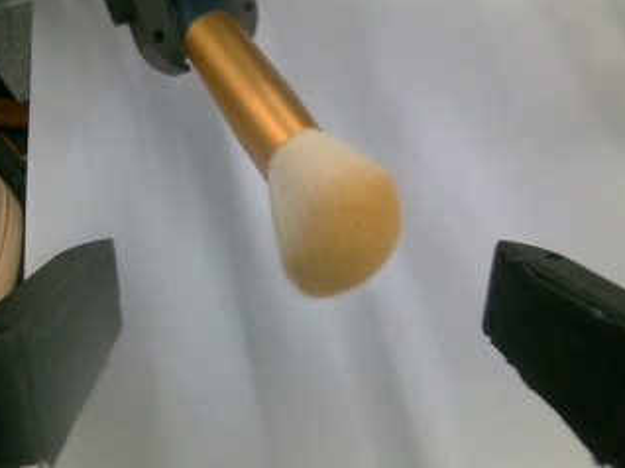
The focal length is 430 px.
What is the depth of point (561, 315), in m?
0.073
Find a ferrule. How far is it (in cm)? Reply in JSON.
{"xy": [244, 79], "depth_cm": 10.7}
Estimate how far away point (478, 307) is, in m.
0.166
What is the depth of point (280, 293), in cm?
17.6
